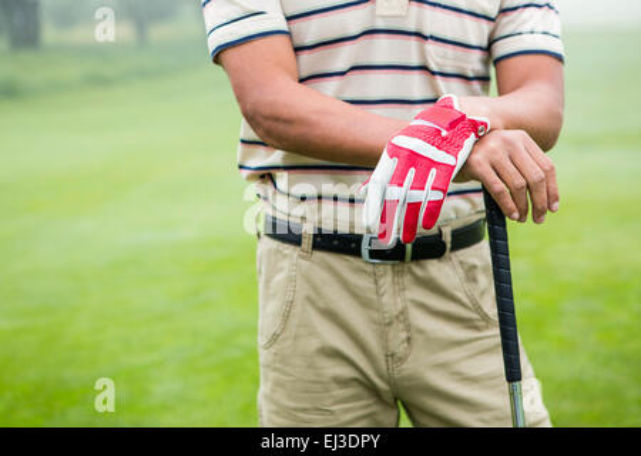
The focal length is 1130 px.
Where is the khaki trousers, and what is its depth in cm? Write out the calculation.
Pixel: (382, 341)
Endpoints: (259, 321), (530, 366)
Apparent size = sqrt((530 - 259)^2 + (366 - 321)^2) = 275 px
Actual size: about 43.8 cm
Depth = focal length * actual size / apparent size = 1130 * 43.8 / 275 = 180.0 cm
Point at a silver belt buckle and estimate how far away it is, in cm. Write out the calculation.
Pixel: (369, 248)
Endpoints: (361, 247), (410, 258)
Apparent size = sqrt((410 - 361)^2 + (258 - 247)^2) = 50 px
Actual size: about 7.9 cm
Depth = focal length * actual size / apparent size = 1130 * 7.9 / 50 = 178.5 cm
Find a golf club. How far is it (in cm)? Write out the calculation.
Pixel: (506, 307)
Endpoints: (486, 190), (520, 426)
Apparent size = sqrt((520 - 486)^2 + (426 - 190)^2) = 238 px
Actual size: about 34.0 cm
Depth = focal length * actual size / apparent size = 1130 * 34.0 / 238 = 161.4 cm
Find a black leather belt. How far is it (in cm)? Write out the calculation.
Pixel: (373, 245)
Endpoints: (265, 234), (482, 240)
Apparent size = sqrt((482 - 265)^2 + (240 - 234)^2) = 217 px
Actual size: about 34.0 cm
Depth = focal length * actual size / apparent size = 1130 * 34.0 / 217 = 177.1 cm
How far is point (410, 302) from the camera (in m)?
1.786
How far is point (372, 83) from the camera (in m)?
1.729
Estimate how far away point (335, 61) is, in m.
1.724
